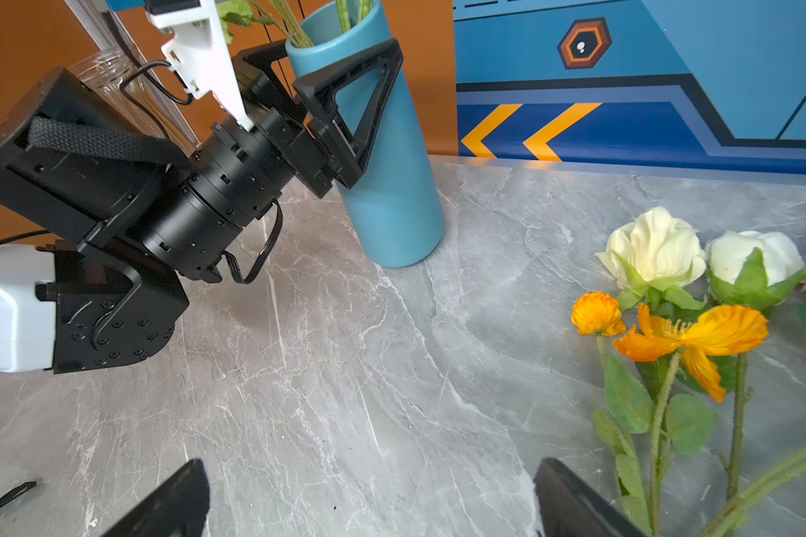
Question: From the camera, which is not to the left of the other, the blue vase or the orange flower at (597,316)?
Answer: The orange flower

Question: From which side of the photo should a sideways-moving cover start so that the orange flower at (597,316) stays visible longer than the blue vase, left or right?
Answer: Left

